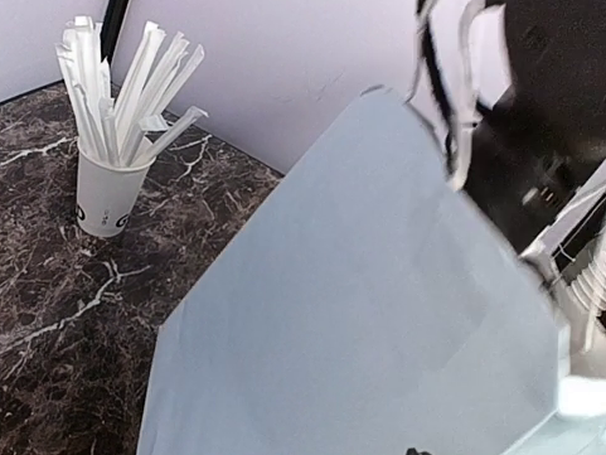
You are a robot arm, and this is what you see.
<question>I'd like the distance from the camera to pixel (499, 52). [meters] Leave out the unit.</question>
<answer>0.641</answer>
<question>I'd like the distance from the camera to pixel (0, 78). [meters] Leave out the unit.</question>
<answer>0.566</answer>
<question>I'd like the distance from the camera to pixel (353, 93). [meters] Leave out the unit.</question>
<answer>0.748</answer>
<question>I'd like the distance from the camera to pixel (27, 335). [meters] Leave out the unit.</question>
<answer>0.334</answer>
